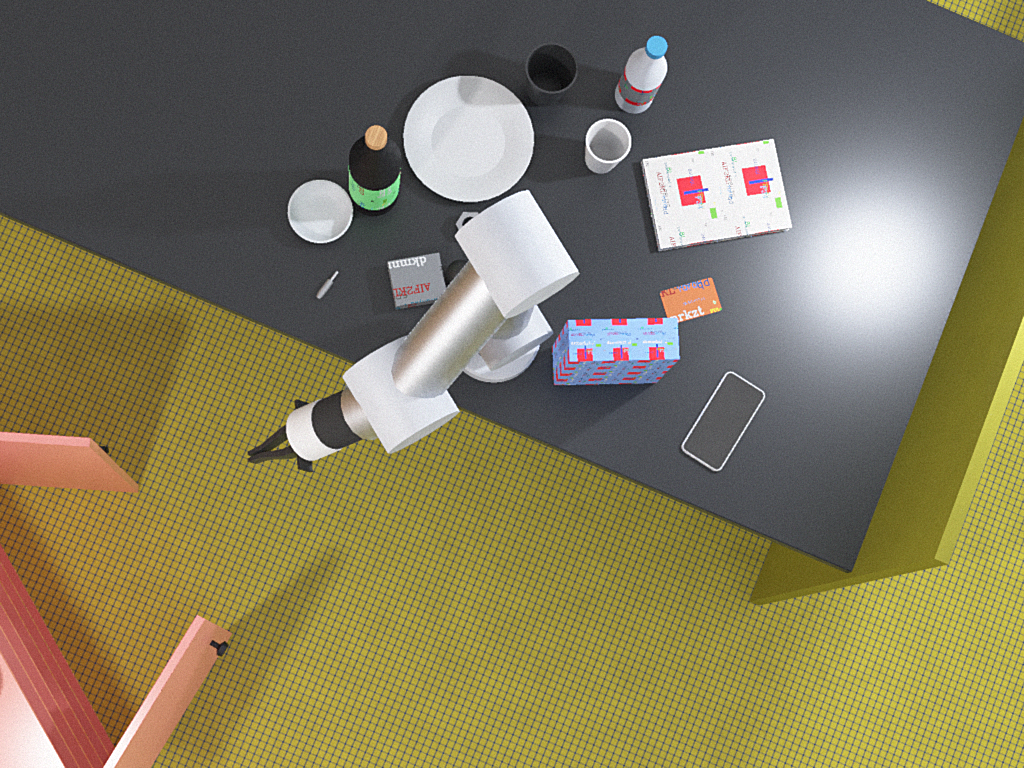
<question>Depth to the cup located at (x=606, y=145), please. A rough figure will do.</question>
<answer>It's about 3.0 meters away.</answer>
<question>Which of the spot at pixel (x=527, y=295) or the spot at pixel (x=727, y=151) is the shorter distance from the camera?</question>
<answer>The spot at pixel (x=527, y=295) is closest.</answer>
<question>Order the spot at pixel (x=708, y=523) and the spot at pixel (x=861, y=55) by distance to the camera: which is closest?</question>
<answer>It looks like the spot at pixel (x=861, y=55) is nearer.</answer>
